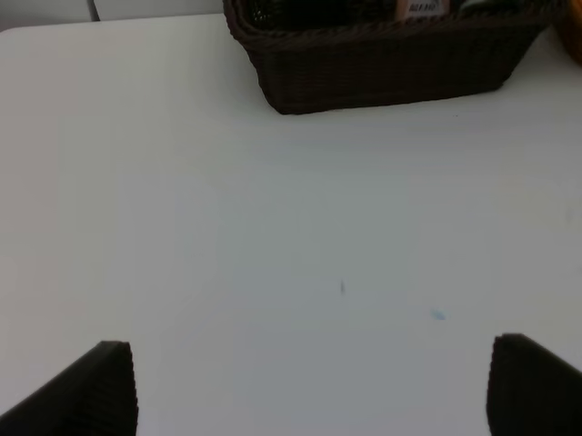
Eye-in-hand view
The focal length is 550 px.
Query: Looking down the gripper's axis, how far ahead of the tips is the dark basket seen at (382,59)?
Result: 15.8 in
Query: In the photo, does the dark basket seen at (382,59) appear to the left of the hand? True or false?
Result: False
